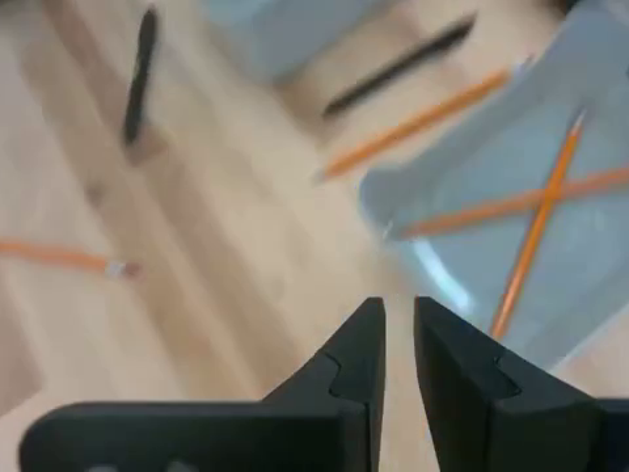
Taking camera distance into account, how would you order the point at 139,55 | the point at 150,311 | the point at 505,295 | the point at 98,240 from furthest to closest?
the point at 139,55
the point at 98,240
the point at 150,311
the point at 505,295

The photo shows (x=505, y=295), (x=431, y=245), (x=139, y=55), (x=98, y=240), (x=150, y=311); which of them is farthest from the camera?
(x=139, y=55)

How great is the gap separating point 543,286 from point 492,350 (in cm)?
22.9

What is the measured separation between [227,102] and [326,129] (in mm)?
92

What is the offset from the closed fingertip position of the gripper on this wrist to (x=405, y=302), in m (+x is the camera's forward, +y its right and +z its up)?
(0.179, 0.041, -0.026)

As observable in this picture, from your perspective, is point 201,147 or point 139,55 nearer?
point 201,147

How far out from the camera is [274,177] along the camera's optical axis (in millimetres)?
337

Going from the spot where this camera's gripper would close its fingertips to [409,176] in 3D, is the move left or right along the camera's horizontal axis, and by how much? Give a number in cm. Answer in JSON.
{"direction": "right", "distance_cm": 4.1}

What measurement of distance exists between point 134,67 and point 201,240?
0.184 metres

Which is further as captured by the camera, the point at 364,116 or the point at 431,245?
the point at 364,116

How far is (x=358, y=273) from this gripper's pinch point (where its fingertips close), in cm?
19.3

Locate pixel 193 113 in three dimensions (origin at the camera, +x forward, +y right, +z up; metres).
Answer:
(0.372, -0.101, 0.104)

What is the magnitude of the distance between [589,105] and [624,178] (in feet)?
0.192

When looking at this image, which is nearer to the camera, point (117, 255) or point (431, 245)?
point (431, 245)

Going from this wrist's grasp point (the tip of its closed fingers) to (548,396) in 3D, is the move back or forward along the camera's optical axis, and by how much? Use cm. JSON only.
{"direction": "back", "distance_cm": 5.2}

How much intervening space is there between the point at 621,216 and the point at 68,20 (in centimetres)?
51.5

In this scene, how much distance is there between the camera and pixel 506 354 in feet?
0.229

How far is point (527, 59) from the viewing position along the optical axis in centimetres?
31.9

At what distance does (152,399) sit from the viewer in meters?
0.307

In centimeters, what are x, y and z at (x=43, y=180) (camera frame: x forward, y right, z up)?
(38.6, -22.9, 4.7)

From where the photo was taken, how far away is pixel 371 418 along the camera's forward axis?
6.5cm

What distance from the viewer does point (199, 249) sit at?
0.333 metres

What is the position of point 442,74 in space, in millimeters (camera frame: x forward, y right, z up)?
(331, 102, 129)

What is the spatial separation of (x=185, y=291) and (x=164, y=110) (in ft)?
0.530

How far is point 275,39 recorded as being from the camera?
0.317 meters

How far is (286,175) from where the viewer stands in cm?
33.6

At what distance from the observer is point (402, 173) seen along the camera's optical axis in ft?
0.868
